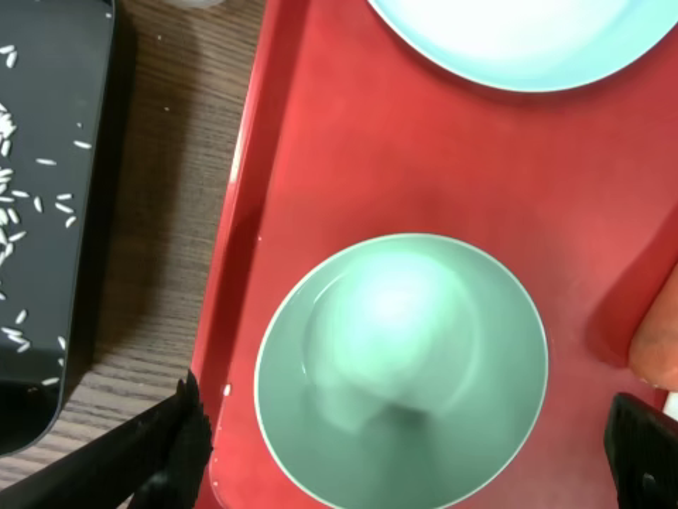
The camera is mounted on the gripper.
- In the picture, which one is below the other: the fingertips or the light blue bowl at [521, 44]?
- the fingertips
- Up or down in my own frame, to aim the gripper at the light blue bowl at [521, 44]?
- up
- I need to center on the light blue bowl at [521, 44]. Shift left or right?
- right
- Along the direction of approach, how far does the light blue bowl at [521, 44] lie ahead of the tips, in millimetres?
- 168mm
